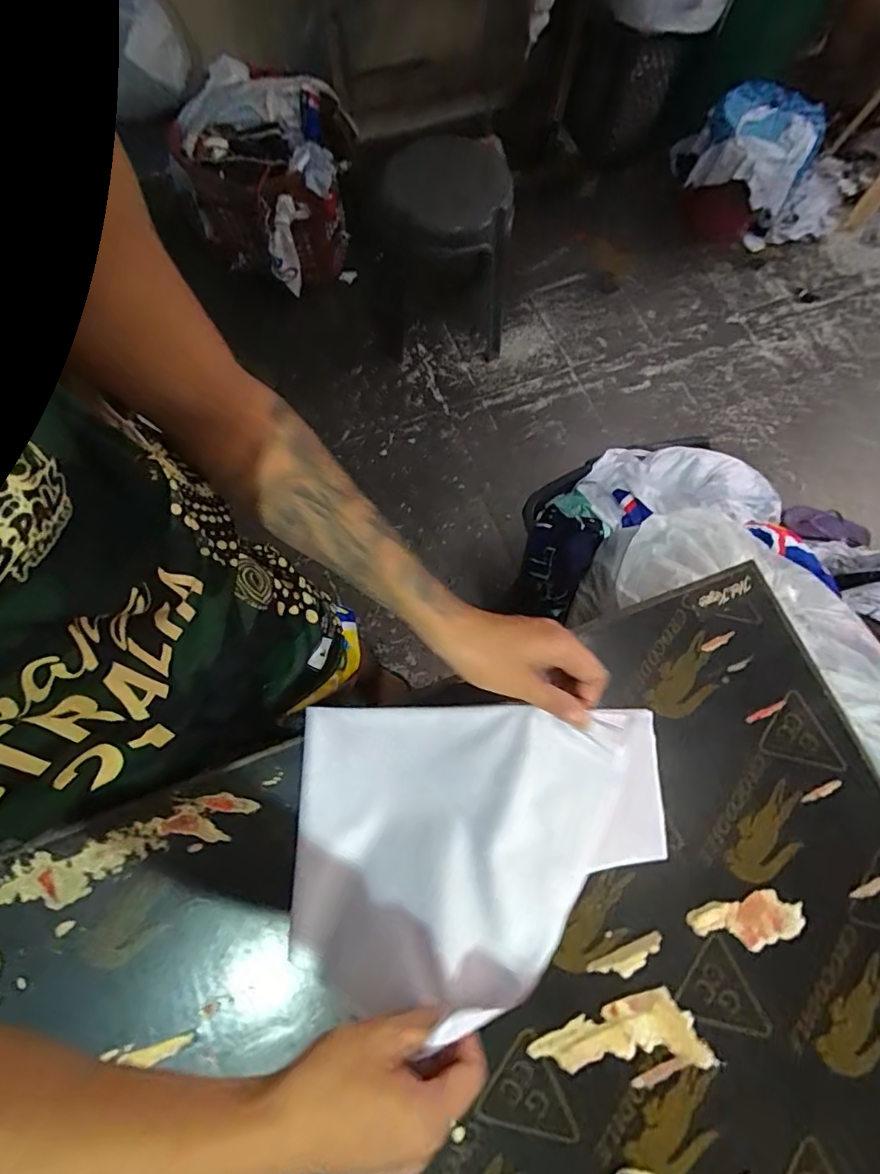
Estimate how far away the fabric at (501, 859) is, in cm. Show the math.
Opposite edges: (295, 857), (667, 857)
True size ≈ 29.8 cm
Size in the image = 667 - 295 = 372 px
Focal length ≈ 540 px
Depth = focal length · true size / size in the image = 540 · 29.8 / 372 = 43.3 cm
